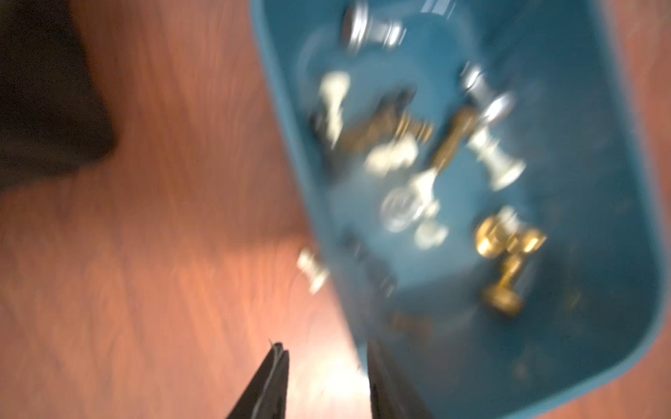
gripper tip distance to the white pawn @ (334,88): 147mm
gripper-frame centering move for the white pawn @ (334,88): 2mm to the right, 86mm up
